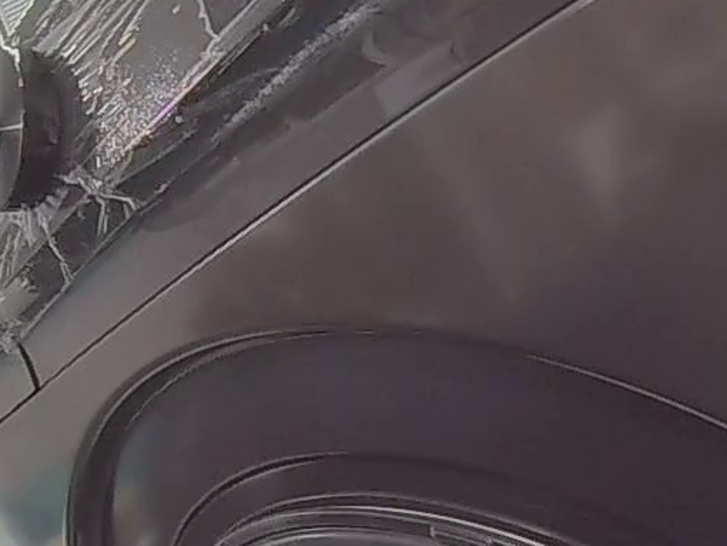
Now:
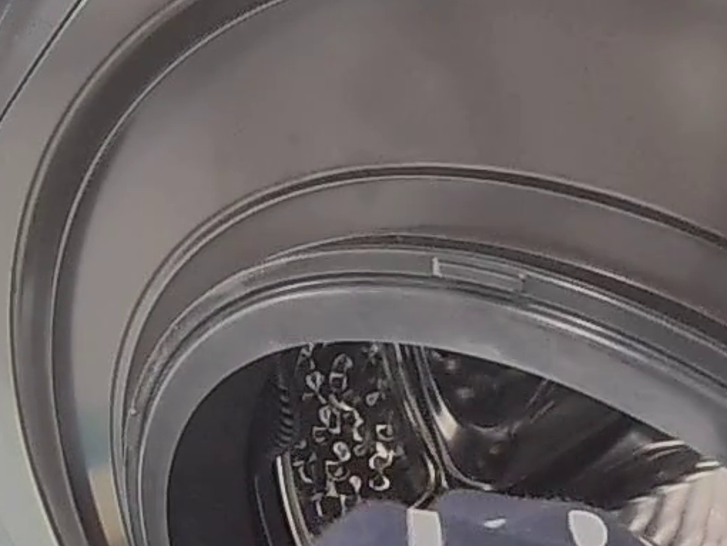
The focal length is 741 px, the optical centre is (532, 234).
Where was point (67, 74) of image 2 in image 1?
[115, 363]
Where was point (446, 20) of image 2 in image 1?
[421, 388]
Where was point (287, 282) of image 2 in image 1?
[316, 527]
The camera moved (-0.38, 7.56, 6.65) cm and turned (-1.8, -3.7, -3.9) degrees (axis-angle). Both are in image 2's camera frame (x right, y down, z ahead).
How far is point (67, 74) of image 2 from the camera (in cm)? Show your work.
Same point in image 1: (115, 363)
Lens distortion: too large to triangulate
Depth ~ 19.1 cm
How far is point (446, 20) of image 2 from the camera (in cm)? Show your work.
Same point in image 1: (421, 388)
Lens distortion: small
Without the rotation = (421, 388) rotated by (1.8, 3.7, 3.9) degrees = (461, 357)
Disparity in y = 357 - 20 = 337 px
Pixels from centre = 357 - 234 = 123 px
Depth = (focal length * move down - pixels from centre * move ahead) / disparity = (741 * 7.56 - 123 * 6.65) / 337 = (5601.96 - 817.95) / 337 = 4784.01 / 337 = 14.2 cm
